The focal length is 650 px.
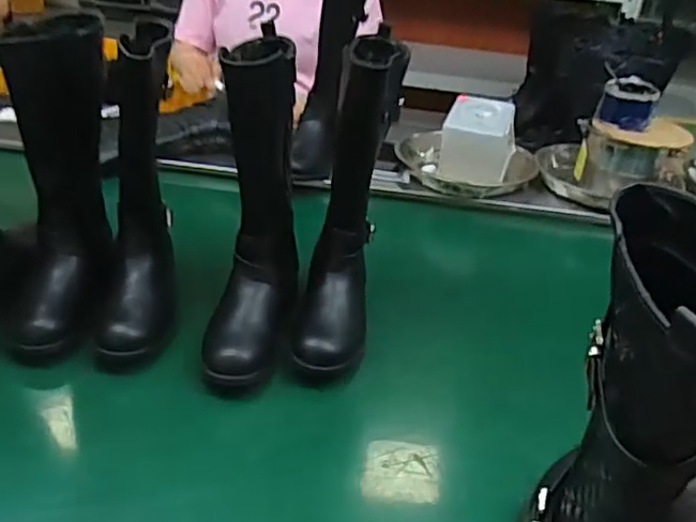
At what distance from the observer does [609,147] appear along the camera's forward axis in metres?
1.096

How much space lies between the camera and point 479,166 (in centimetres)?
109.2

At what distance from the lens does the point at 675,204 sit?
14.80 inches

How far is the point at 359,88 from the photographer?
638 millimetres

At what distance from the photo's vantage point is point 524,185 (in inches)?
45.50

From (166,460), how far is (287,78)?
499 mm

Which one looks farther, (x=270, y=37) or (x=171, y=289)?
(x=171, y=289)

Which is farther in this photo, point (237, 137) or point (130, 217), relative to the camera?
point (130, 217)

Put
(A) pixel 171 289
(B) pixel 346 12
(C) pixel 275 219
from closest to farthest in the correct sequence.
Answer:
(C) pixel 275 219 < (A) pixel 171 289 < (B) pixel 346 12

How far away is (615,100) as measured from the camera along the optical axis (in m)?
1.080

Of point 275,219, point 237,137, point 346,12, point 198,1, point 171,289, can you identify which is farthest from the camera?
point 198,1

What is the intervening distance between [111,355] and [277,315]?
18.5cm

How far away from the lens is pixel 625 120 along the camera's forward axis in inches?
42.48

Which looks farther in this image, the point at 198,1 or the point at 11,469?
the point at 198,1

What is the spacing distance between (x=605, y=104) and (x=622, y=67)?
0.224 m

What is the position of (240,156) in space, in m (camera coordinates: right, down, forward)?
(-0.109, -0.106, 0.659)

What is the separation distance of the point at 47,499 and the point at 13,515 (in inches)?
1.49

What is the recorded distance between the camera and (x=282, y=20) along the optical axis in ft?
4.507

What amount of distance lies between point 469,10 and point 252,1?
1.510 metres

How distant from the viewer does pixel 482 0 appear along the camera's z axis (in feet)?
8.368

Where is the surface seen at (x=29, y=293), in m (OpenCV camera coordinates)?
(-0.362, 0.037, 0.739)

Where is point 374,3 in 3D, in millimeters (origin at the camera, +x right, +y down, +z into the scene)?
(54, -534, 1351)

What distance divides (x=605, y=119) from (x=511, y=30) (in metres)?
1.649
